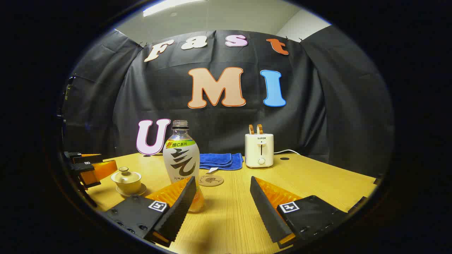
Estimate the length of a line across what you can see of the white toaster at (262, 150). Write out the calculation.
Actual span ≈ 12.9 cm
Opposite edges: (244, 150), (273, 150)
Span in pixels = 273 − 244 = 29 px
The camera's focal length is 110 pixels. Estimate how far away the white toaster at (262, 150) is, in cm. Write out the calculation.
Depth = focal length × actual span / span in pixels = 110 × 12.9 / 29 = 48.9 cm
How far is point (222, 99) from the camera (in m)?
0.73
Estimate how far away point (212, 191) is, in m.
0.29
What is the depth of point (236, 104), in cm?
72.6
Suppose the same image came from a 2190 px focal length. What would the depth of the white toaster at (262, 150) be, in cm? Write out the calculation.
Depth = focal length × actual span / span in pixels = 2190 × 12.9 / 29 = 974.2 cm
